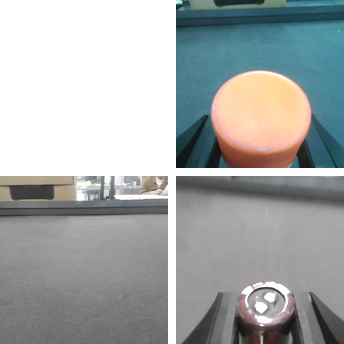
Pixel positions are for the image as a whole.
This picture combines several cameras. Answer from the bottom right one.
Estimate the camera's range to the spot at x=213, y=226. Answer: 65.3 centimeters
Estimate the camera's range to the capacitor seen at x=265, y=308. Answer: 9.5 centimeters
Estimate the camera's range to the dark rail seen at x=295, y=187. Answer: 78.5 centimeters
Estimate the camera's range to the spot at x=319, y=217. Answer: 71.4 centimeters
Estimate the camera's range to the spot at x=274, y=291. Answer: 10.3 centimeters
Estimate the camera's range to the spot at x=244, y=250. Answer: 55.9 centimeters
